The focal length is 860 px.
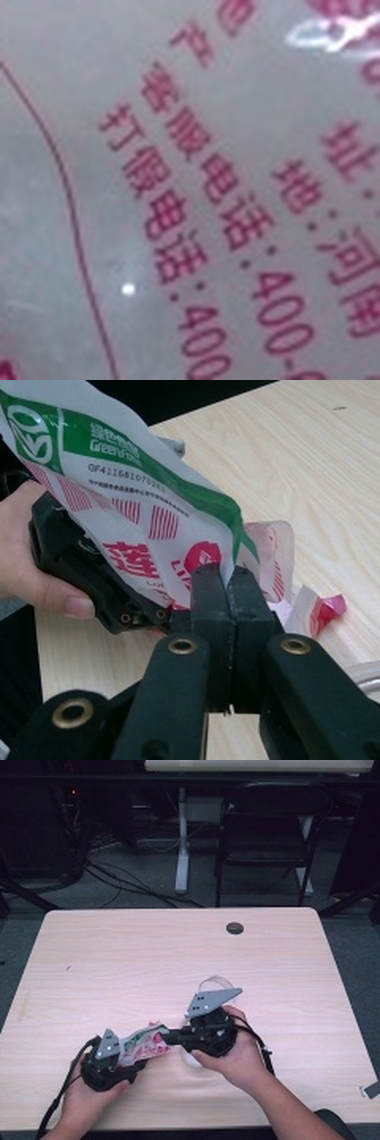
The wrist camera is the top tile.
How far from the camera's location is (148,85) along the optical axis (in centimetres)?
7.4

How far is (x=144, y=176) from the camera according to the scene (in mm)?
74

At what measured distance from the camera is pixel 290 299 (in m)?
0.065

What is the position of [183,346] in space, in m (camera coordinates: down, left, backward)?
(0.012, 0.001, -0.068)

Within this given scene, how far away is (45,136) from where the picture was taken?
78 mm

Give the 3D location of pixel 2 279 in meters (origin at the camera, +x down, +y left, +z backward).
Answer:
(0.008, 0.017, -0.074)

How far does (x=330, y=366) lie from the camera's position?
6.2 cm

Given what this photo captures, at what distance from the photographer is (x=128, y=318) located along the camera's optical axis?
7.1cm

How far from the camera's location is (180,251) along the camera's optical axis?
7.1 cm

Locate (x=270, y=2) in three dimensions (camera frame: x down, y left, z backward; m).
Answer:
(-0.014, -0.006, -0.070)

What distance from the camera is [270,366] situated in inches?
2.51

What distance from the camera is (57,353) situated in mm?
71
